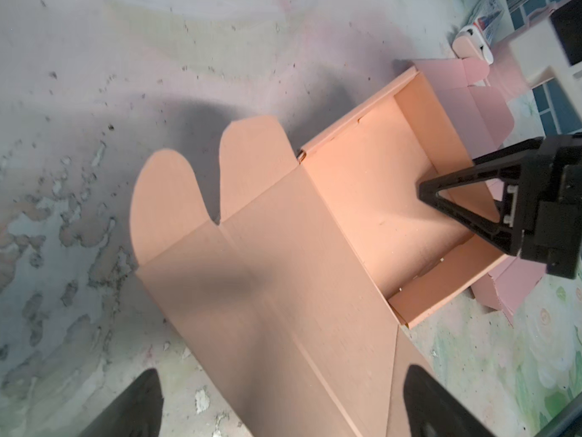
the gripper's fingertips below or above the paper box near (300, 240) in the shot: below
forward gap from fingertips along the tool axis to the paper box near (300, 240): 3.1 in
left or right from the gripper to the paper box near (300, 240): right
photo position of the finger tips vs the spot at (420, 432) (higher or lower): higher
